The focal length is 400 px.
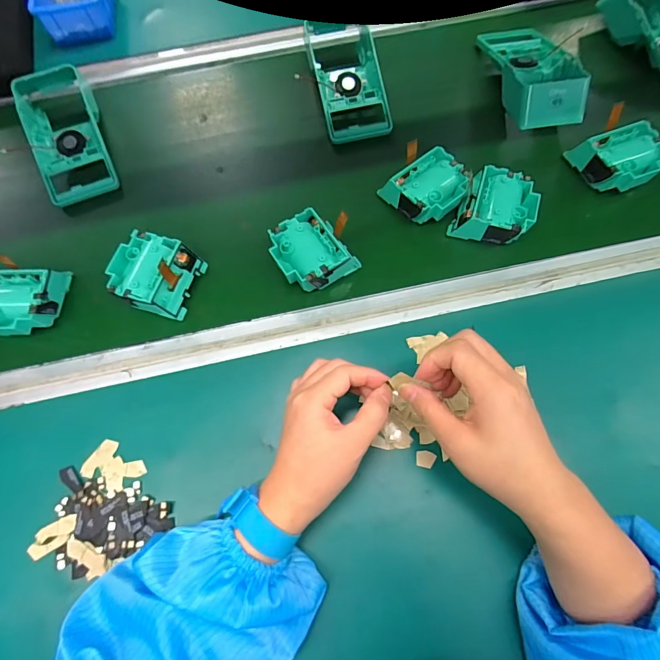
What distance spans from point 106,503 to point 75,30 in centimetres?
65.4

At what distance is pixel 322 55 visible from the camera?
1.799 ft

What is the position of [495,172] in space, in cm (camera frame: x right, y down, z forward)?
(17.9, -17.0, 42.8)

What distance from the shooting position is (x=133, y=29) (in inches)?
24.60

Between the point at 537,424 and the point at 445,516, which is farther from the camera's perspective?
the point at 445,516

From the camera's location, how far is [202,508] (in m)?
0.36

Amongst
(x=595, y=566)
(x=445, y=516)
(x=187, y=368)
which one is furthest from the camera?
(x=187, y=368)

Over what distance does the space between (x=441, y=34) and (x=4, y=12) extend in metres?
0.64

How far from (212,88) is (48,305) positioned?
36.2cm

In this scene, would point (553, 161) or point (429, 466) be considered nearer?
point (429, 466)

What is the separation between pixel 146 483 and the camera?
360 mm

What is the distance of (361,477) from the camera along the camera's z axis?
363 millimetres

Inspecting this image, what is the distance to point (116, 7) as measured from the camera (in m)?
0.63

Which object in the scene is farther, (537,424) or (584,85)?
(584,85)

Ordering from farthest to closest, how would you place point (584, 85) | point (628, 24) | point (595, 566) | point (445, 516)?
point (628, 24) > point (584, 85) > point (445, 516) > point (595, 566)

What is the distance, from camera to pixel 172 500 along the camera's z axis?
358 millimetres

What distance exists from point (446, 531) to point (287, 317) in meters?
0.25

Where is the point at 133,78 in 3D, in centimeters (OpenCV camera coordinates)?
(-27.9, -35.6, 56.3)

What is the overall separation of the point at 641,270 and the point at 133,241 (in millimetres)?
534

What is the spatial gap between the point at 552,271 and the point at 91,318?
0.50 m

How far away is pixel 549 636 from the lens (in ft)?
0.91

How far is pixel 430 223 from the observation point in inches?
17.77

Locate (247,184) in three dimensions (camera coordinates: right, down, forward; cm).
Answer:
(-10.2, -18.0, 49.2)
